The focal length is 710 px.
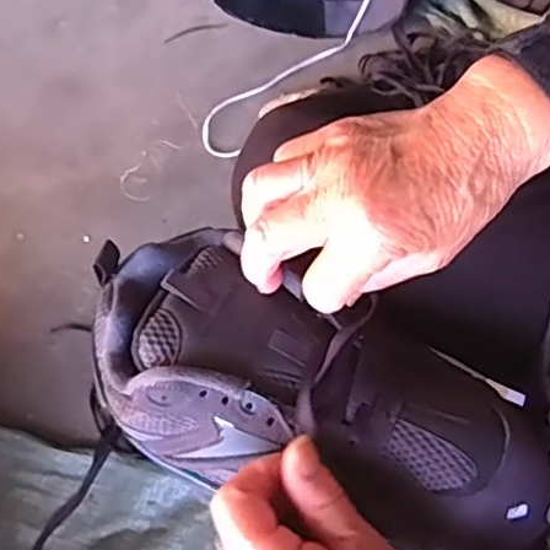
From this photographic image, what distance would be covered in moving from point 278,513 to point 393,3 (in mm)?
695

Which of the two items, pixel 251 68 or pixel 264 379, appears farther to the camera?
pixel 251 68

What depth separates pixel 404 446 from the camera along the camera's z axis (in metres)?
0.347

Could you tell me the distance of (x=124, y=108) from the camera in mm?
883

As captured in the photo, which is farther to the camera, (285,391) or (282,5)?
(282,5)

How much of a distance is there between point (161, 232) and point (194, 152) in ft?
0.347

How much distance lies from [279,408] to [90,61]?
0.702 metres

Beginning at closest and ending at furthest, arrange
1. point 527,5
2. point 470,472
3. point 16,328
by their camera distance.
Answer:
point 470,472
point 527,5
point 16,328

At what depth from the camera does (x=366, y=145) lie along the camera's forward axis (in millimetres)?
310

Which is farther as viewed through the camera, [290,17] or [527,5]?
[290,17]

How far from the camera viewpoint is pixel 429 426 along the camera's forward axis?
0.349 metres

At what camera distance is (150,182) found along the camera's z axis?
2.823ft

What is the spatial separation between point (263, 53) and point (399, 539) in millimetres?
656

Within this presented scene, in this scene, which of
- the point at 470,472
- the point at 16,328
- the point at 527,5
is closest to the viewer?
the point at 470,472

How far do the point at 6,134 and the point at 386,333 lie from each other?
661mm

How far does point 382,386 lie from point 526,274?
0.371 feet

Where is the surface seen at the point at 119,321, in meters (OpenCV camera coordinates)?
(-0.080, 0.023, 0.376)

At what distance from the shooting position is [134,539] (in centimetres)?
77.3

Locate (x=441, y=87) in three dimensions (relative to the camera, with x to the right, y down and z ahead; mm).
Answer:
(188, -211, 771)

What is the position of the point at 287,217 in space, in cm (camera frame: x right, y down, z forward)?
(0.6, -2.6, 31.2)

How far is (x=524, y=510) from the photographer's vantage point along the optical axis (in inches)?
13.92

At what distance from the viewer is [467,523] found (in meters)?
0.348

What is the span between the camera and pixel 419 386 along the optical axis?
0.364 m
